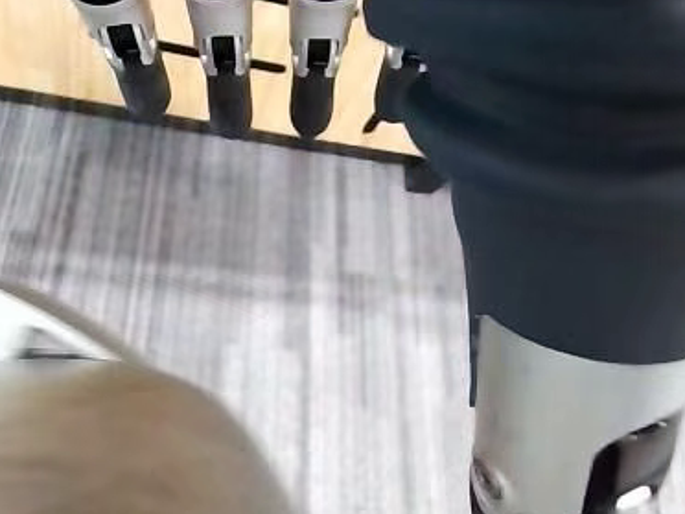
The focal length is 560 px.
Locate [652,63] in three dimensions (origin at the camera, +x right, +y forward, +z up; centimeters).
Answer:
(2.5, 4.8, 1.6)

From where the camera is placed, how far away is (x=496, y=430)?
0.08 meters

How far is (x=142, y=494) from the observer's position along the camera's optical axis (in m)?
0.09

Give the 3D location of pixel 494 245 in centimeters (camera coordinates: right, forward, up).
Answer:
(1.7, 6.5, 0.1)

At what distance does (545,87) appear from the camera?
5.3cm

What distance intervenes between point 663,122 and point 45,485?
0.09m

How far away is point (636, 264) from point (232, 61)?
0.14 metres

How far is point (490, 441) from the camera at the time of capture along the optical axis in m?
0.09

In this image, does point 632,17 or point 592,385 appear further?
point 592,385

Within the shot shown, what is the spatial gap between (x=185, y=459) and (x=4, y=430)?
0.03m

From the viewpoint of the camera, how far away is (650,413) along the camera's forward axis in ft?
0.23

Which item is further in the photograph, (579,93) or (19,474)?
(19,474)

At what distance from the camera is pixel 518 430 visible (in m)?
0.08

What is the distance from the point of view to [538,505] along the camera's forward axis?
0.278 ft

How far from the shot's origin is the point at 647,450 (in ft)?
0.24

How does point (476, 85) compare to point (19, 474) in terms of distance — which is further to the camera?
point (19, 474)

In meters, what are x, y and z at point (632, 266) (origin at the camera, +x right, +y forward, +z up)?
(0.028, 0.057, -0.001)

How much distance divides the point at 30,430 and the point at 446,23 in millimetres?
94

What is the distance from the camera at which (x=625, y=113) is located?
0.169 ft

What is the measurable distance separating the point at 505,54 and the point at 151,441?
89 mm

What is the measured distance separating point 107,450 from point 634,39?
0.10 m
